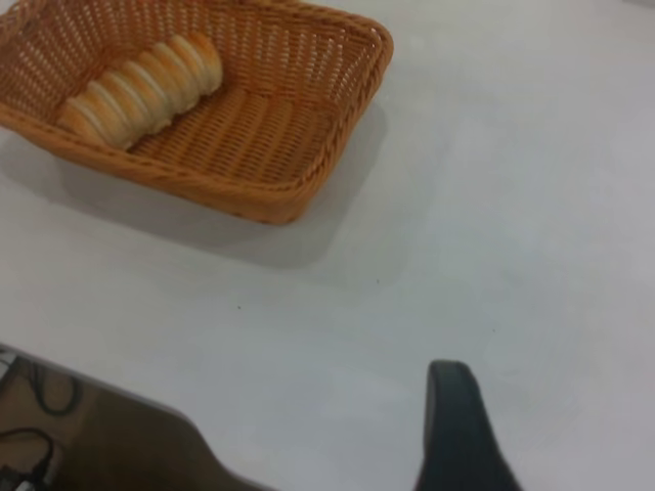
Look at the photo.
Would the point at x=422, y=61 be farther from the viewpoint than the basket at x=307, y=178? yes
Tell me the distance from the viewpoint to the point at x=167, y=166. approx. 42.3 centimeters
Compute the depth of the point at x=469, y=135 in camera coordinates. approx. 55.4 centimeters
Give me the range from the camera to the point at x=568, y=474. approx. 40.7 centimeters
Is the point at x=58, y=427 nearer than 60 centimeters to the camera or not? no
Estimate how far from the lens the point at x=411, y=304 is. approx. 46.6 centimeters
